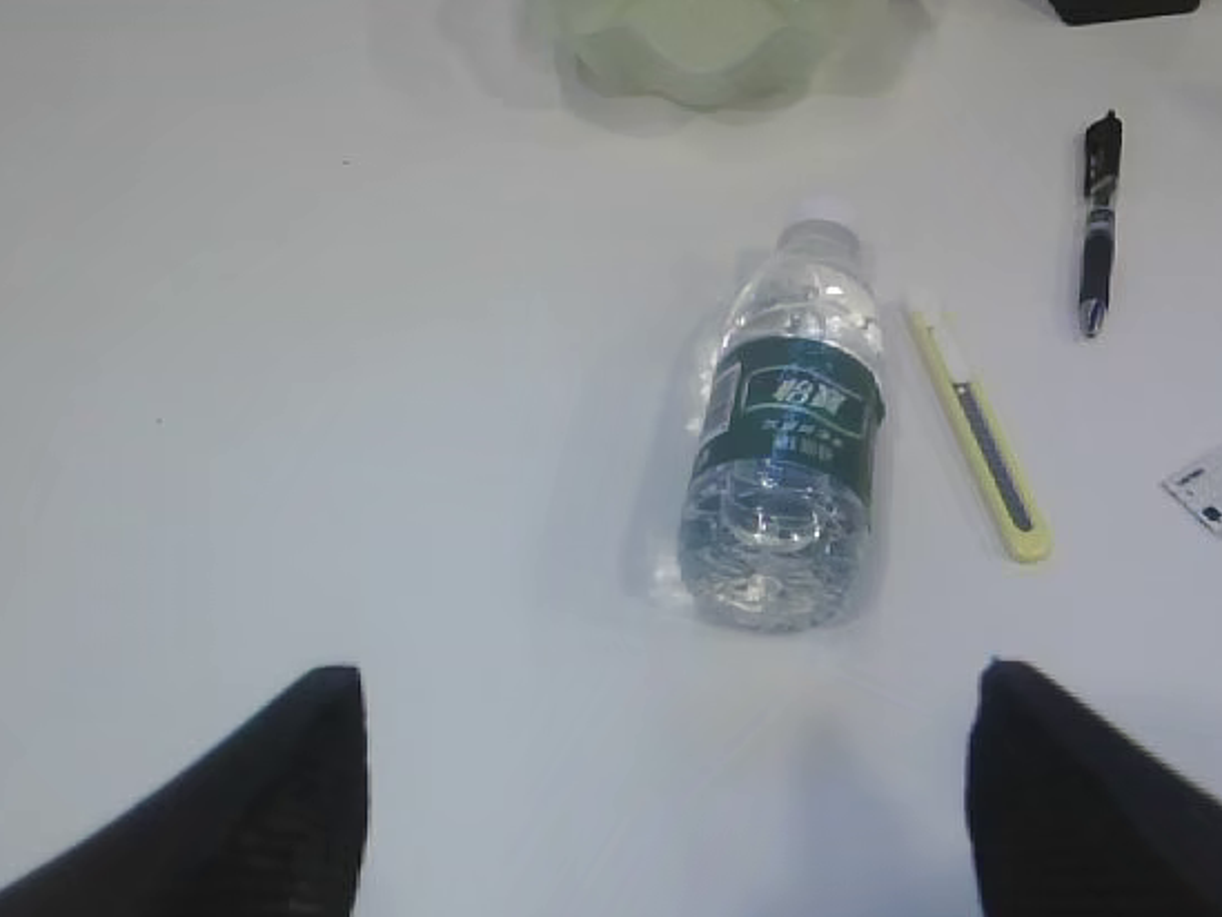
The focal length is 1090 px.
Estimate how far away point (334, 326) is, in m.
0.46
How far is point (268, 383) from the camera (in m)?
0.44
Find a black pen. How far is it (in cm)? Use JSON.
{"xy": [1102, 139], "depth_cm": 51.0}
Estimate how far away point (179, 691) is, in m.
0.36
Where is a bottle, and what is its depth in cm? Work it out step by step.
Pixel: (775, 524)
Edge pixels: (711, 400), (875, 435)
Size in pixels = √((875 − 711)² + (435 − 400)²) = 168 px
True size ≈ 5.6 cm
Depth = focal length × true size ÷ size in pixels = 1090 × 5.6 ÷ 168 = 36.3 cm
